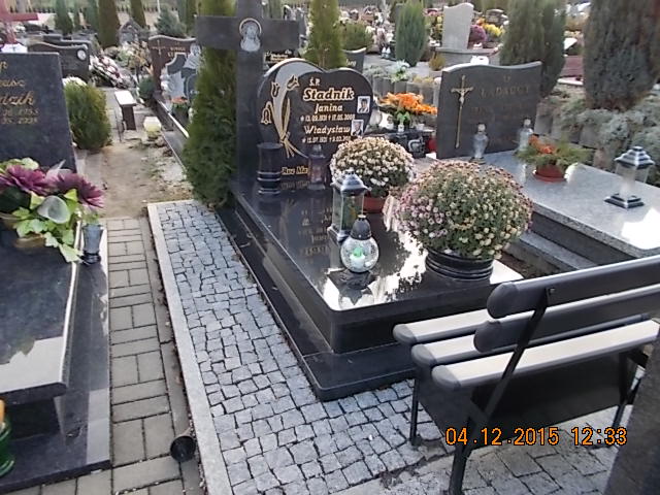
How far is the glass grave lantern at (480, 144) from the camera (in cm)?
416.7
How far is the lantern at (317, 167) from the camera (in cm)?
357.1
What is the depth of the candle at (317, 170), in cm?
357.1
